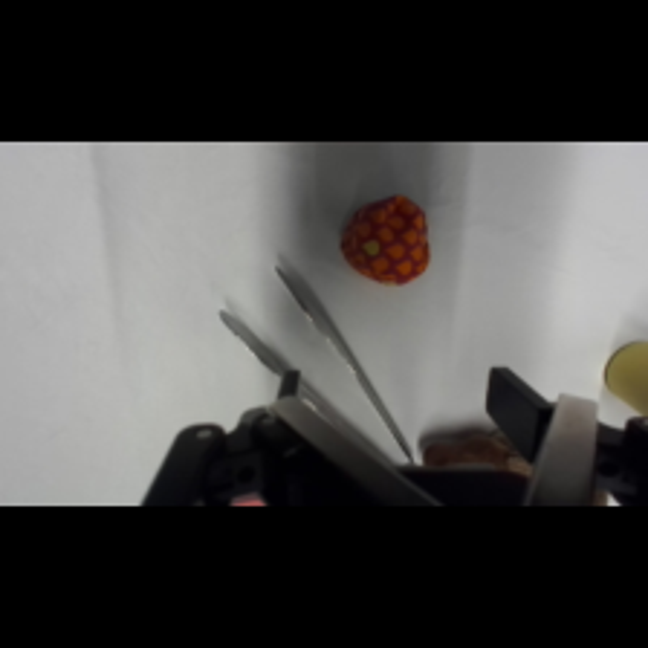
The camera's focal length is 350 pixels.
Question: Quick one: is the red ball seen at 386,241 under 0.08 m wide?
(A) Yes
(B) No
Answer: (A)

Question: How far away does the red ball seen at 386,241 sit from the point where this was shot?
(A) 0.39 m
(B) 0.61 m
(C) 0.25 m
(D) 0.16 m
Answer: (C)

